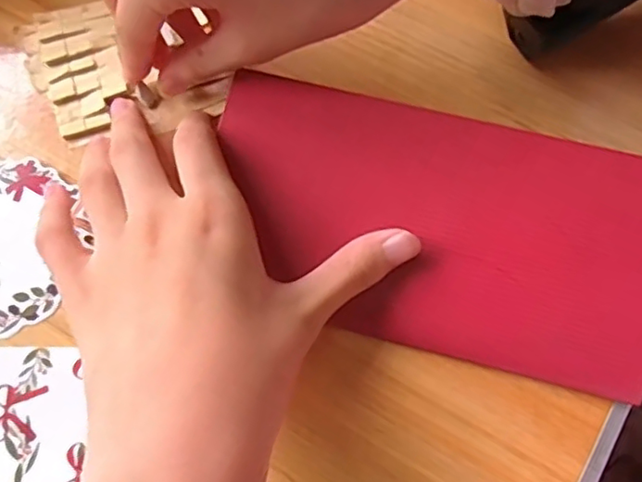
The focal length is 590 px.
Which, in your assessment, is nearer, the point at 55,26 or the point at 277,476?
the point at 277,476

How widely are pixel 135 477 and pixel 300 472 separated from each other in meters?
0.078

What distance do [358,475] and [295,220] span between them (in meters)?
0.091

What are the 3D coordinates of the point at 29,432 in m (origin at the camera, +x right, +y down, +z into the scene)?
(-0.102, 0.067, 0.215)

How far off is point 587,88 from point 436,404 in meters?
0.145

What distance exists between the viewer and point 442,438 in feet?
0.668

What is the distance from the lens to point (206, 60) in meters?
0.222

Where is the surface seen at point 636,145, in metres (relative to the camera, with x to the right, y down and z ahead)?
(0.128, -0.039, 0.233)

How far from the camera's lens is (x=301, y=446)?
0.207 metres

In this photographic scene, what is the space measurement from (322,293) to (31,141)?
144 mm

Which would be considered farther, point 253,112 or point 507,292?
point 253,112

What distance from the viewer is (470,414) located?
206mm

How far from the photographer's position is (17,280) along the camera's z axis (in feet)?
0.768

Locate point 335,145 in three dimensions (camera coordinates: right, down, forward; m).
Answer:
(0.006, -0.035, 0.218)

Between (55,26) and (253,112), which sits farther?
(55,26)

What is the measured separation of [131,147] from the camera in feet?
0.706

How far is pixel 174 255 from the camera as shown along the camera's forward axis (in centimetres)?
17.8

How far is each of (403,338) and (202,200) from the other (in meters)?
0.086

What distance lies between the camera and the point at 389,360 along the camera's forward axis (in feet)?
0.702

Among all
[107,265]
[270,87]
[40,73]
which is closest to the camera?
[107,265]

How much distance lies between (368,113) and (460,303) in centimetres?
7.7

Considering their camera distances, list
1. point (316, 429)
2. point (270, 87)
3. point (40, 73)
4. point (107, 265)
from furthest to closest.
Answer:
point (40, 73)
point (270, 87)
point (316, 429)
point (107, 265)

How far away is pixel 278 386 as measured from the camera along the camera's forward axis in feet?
0.544
